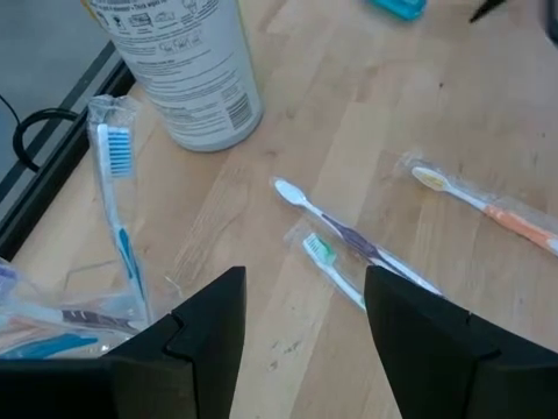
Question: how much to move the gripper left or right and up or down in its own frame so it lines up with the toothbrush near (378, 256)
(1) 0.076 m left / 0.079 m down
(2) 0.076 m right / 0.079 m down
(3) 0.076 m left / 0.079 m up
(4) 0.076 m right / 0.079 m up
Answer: 2

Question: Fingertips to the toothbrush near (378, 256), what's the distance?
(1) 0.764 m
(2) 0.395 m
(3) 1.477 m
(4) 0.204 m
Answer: 4

